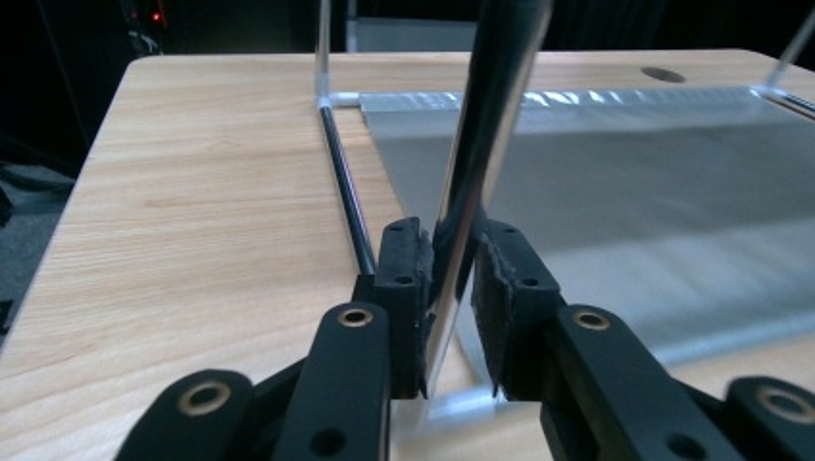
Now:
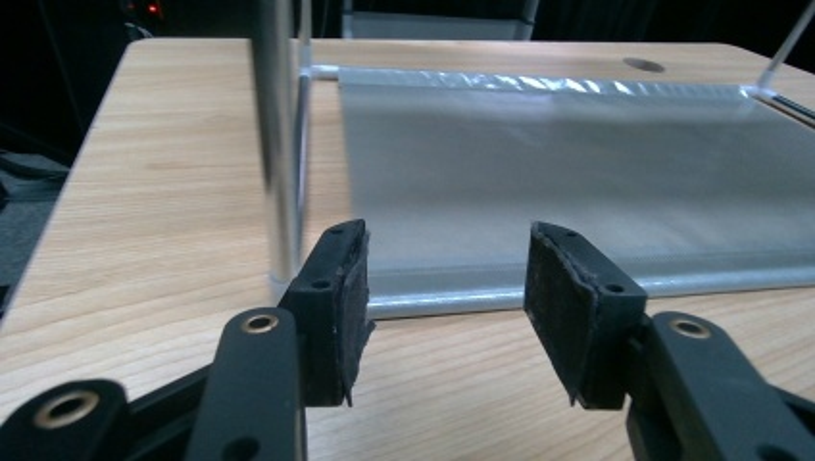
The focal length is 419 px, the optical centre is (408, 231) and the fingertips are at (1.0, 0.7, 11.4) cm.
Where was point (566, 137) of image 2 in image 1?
[595, 157]
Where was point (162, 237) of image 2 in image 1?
[160, 288]
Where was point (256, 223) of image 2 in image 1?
[263, 270]
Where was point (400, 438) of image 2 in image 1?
out of view
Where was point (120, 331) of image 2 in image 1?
[112, 409]
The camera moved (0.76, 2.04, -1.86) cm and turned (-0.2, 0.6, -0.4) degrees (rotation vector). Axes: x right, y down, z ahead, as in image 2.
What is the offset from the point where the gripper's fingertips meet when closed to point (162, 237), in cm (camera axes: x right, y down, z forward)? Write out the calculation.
In image 1: (160, 288)
Lens distortion: small
With the camera's turn undone = (160, 288) rotated by (0.2, -0.6, 0.4) degrees = (154, 285)
Parallax in y = 285 - 237 = 48 px
Pixels from centre = 285 - 231 = 54 px
Depth = (focal length · move down - pixels from centre · move ahead) / parallax = (419 · 2.04 - 54 · (-1.86)) / 48 = (854.76 - (-100.44)) / 48 = 955.2 / 48 = 19.9 cm
Right of the camera = (x - centre x) · depth / focal length = (162 - 408) · 19.9 / 419 = -11.7 cm
Down from the camera = (y - centre y) · depth / focal length = (237 - 231) · 19.9 / 419 = 0.3 cm
From the fingertips = (right, down, depth) - fingertips = (-11.7, 0.3, 19.9) - (1.0, 0.7, 11.4) = (-12.7, -0.4, 8.5) cm
Between the fingers? no
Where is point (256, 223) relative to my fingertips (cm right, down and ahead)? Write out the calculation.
In image 1: (263, 270)
Lens distortion: small
With the camera's turn undone = (263, 270) rotated by (0.2, -0.6, 0.4) degrees = (258, 268)
Parallax in y = 268 - 223 = 45 px
Pixels from centre = 268 - 231 = 37 px
Depth = (focal length · move down - pixels from centre · move ahead) / parallax = (419 · 2.04 - 37 · (-1.86)) / 45 = (854.76 - (-68.82)) / 45 = 923.58 / 45 = 20.5 cm
Right of the camera = (x - centre x) · depth / focal length = (256 - 408) · 20.5 / 419 = -7.4 cm
Down from the camera = (y - centre y) · depth / focal length = (223 - 231) · 20.5 / 419 = -0.4 cm
From the fingertips = (right, down, depth) - fingertips = (-7.4, -0.4, 20.5) - (1.0, 0.7, 11.4) = (-8.4, -1.1, 9.1) cm
Between the fingers? no
